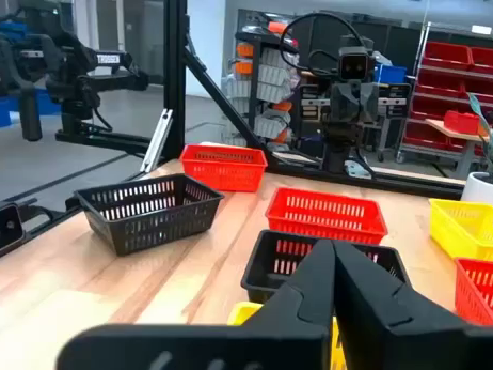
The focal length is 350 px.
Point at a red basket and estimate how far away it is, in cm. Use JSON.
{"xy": [227, 167], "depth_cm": 60.0}
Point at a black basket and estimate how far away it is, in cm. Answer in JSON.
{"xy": [140, 225], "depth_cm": 39.4}
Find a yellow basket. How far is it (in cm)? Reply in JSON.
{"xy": [464, 235], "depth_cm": 44.6}
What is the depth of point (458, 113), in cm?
240.5
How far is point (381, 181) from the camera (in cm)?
74.1
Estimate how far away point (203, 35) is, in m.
4.337
